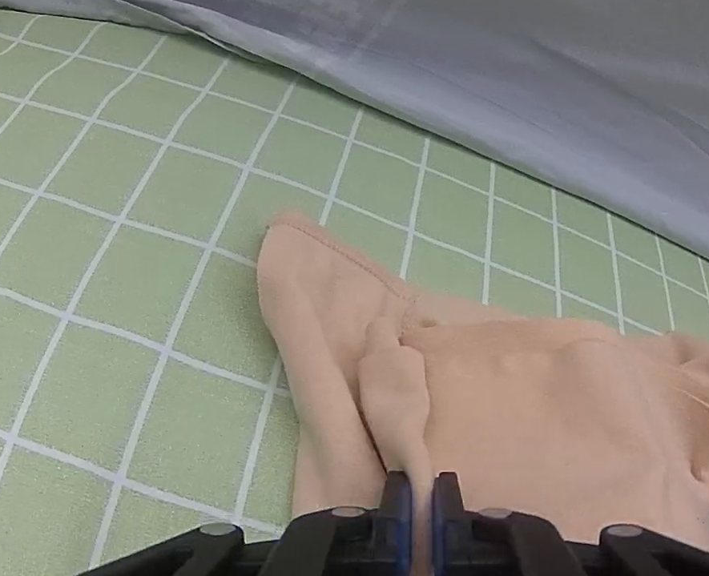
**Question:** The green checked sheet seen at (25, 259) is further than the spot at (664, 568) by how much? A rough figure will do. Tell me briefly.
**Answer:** Around 12 cm deeper.

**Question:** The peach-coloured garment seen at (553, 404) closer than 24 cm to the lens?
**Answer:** yes

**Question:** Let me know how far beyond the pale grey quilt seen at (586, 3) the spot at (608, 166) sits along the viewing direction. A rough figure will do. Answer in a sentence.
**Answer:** The spot at (608, 166) is farther by 6 cm.

